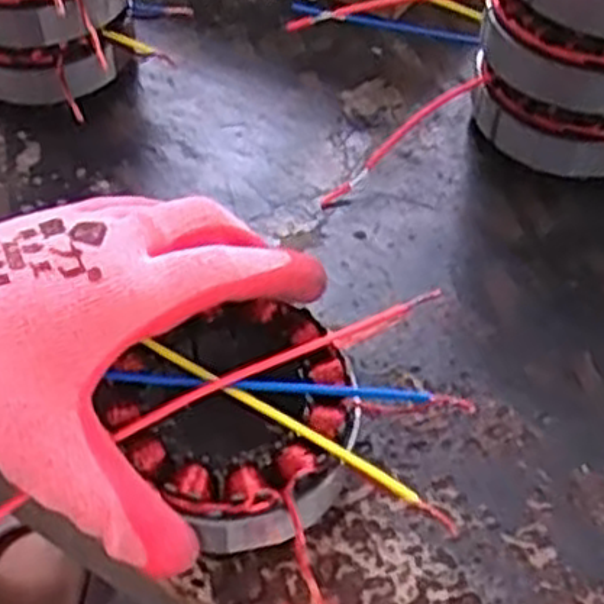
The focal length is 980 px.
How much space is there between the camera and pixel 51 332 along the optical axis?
29.1 centimetres

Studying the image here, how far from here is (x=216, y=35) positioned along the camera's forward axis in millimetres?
506

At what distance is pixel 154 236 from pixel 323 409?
7.9cm

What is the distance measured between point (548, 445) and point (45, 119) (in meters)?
0.264

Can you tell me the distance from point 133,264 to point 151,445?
0.194ft

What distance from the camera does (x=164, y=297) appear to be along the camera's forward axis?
0.307 metres

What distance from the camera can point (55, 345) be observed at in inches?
11.52

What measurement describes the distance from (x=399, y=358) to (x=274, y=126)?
0.455ft

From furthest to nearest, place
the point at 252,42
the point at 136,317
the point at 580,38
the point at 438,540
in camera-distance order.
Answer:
1. the point at 252,42
2. the point at 580,38
3. the point at 438,540
4. the point at 136,317

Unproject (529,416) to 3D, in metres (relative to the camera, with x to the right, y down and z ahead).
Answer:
(0.083, 0.041, 0.371)

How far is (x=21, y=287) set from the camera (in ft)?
0.953

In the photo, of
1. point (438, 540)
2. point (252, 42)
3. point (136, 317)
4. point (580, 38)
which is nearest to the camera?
point (136, 317)

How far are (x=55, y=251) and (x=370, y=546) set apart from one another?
0.471 feet

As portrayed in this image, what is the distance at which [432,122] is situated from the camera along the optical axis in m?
0.459

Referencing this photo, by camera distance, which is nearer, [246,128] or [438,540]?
[438,540]

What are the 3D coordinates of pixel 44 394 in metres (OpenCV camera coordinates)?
(-0.076, 0.027, 0.292)

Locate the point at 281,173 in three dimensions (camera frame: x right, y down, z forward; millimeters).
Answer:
(-9, -58, 442)

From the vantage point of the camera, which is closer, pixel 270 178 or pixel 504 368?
pixel 504 368

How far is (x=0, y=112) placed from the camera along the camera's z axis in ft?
1.494

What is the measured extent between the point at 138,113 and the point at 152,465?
20.6 centimetres

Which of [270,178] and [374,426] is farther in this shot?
[270,178]

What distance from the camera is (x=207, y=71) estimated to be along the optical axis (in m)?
0.485

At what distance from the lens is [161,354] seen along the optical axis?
1.110ft
